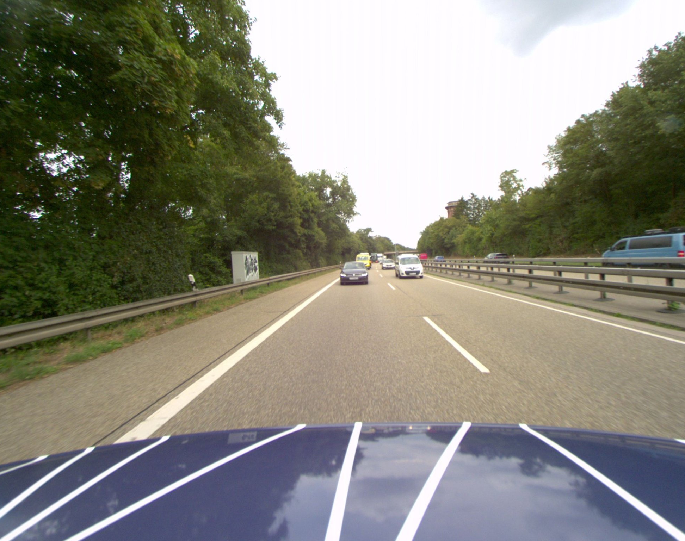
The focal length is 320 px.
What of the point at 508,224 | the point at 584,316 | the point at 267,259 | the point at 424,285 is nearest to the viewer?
the point at 584,316

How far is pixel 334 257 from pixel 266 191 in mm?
47704

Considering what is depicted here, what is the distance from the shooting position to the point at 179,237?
41.6ft

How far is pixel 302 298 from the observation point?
47.6 feet

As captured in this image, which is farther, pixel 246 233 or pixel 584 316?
pixel 246 233

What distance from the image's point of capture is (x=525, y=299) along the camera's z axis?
1155cm

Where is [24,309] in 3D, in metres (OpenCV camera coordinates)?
(-6.45, 0.78, 6.93)

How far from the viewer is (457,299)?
12.1m

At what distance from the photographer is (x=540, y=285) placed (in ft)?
38.0

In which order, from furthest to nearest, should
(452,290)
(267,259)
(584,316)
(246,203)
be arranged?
(267,259), (246,203), (452,290), (584,316)

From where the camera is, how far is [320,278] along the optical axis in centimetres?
2978

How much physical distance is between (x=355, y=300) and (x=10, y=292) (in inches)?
376

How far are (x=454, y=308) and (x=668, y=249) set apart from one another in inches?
496

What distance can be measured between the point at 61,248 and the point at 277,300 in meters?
7.37

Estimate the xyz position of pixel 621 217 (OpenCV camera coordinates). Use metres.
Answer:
(27.06, -5.08, 29.48)

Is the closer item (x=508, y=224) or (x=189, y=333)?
(x=189, y=333)

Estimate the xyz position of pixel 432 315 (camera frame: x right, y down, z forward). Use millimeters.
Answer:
(2581, 1277, 8979)

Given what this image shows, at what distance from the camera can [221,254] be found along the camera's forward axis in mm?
23767

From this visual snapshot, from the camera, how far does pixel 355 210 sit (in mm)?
58641

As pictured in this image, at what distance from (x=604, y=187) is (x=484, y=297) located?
2772 centimetres

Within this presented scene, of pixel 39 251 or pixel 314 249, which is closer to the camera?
pixel 39 251

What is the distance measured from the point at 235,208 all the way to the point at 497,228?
164 ft

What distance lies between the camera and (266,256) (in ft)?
98.5
